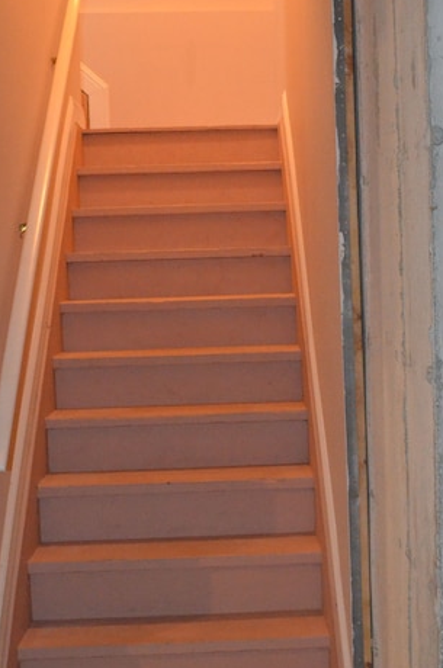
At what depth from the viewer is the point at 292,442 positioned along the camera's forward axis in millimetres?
3449

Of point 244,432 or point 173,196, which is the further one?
point 173,196

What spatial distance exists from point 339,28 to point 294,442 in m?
1.47

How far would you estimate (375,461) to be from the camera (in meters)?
2.45

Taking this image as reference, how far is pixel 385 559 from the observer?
2347 mm

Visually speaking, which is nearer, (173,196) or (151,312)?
(151,312)

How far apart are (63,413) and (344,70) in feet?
5.41

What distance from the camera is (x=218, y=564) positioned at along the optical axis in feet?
10.1

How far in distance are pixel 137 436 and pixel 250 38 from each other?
3.58 metres

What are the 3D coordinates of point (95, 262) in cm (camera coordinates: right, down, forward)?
(-53, -30, 418)

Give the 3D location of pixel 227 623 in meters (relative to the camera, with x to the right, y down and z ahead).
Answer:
(0.02, 0.88, 3.02)

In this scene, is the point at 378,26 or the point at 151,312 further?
the point at 151,312

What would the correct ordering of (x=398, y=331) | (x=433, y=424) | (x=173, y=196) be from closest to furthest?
(x=433, y=424)
(x=398, y=331)
(x=173, y=196)

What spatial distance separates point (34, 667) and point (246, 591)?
66 cm

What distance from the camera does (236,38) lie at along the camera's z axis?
621cm

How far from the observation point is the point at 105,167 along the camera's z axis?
4.81 meters

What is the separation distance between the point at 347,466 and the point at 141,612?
91 cm

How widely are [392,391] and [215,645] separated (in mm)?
1150

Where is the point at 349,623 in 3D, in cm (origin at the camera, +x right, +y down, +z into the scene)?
(35, 79, 269)

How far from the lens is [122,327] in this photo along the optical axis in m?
3.93

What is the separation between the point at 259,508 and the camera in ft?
10.7

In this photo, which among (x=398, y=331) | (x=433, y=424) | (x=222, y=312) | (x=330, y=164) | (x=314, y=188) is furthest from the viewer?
(x=222, y=312)

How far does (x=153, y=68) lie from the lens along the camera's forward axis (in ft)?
20.5
